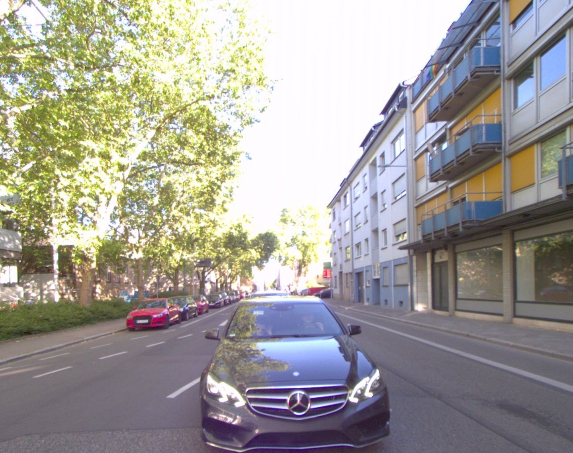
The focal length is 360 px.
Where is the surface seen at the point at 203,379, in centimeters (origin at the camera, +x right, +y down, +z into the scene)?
(-87, 158, 349)

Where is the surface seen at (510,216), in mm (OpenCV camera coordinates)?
(7016, -212, 12183)

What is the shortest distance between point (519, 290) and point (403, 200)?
11.3 m

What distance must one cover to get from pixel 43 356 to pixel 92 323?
7387mm

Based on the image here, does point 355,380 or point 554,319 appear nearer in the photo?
point 355,380

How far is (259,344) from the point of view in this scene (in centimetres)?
511

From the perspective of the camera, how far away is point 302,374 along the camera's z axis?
10.7 feet

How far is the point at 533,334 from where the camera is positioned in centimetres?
1133

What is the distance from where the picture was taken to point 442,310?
18256 millimetres

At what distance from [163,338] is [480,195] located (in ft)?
42.0

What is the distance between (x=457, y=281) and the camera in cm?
1706

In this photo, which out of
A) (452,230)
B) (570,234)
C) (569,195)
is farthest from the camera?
(452,230)

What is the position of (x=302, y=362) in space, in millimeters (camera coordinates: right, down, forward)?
(154, 1399, 3570)

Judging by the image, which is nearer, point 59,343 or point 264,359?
point 264,359

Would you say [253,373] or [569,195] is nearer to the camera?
[253,373]

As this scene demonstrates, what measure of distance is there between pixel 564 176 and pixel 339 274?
3551 centimetres

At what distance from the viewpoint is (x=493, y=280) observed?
56.7ft

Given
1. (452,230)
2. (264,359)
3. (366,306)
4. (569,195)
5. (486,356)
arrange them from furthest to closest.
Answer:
(366,306)
(452,230)
(569,195)
(486,356)
(264,359)

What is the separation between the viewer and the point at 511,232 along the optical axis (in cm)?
1354

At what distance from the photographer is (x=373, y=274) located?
30.3 metres

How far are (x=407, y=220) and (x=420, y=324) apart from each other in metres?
8.88

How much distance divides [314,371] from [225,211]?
30.6 metres

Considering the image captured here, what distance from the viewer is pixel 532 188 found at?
1284 cm
